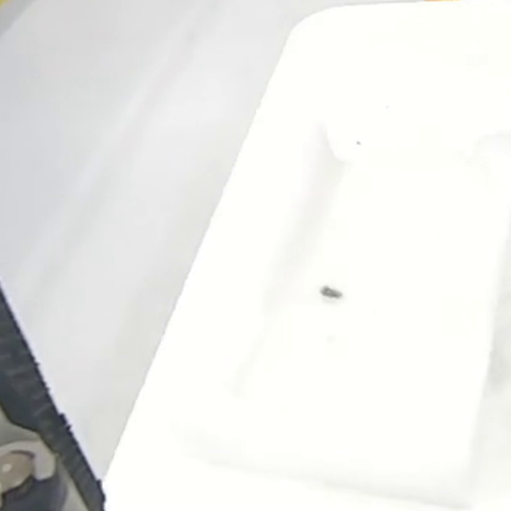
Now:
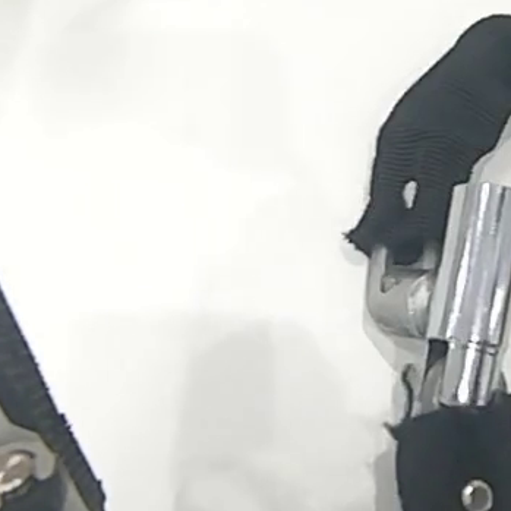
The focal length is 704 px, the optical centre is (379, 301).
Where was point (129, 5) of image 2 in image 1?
out of view
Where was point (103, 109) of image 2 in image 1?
out of view
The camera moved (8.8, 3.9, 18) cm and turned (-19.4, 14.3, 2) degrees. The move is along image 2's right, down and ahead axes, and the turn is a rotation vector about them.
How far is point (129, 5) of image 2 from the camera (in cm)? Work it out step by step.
In image 1: out of view, so can't triangulate
Depth by eye ≈ 21.5 cm
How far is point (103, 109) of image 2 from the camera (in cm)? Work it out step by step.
In image 1: out of view, so can't triangulate
Depth by eye ≈ 20.1 cm
